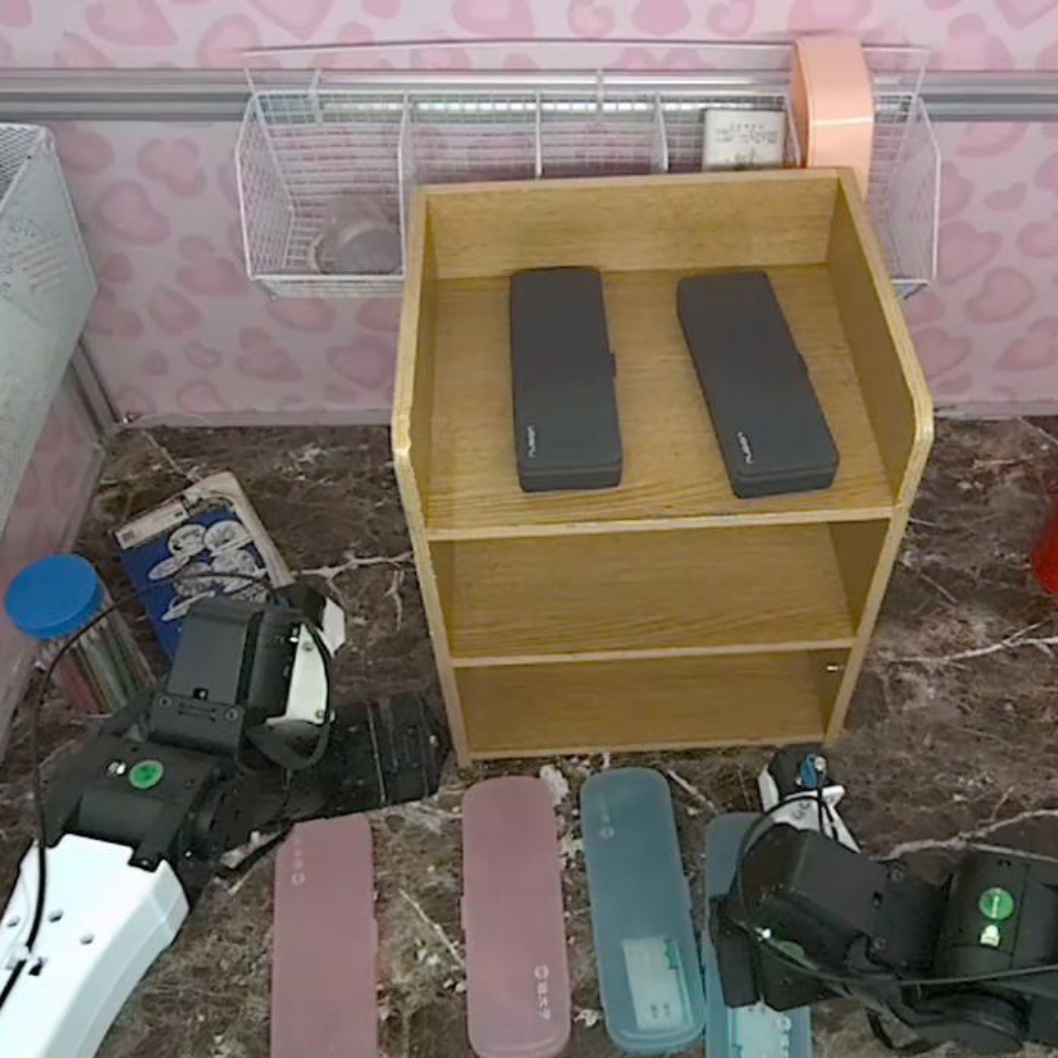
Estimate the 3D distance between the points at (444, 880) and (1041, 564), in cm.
63.0
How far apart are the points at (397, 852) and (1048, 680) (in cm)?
59.0
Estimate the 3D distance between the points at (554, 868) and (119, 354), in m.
0.714
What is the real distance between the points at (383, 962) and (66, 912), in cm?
42.3
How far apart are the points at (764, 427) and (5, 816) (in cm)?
70.6
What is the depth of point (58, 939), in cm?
47.8
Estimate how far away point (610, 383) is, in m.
0.792
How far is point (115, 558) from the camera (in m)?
1.106
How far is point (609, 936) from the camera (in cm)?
87.0
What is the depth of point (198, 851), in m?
0.538
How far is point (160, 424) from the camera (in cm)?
126.9
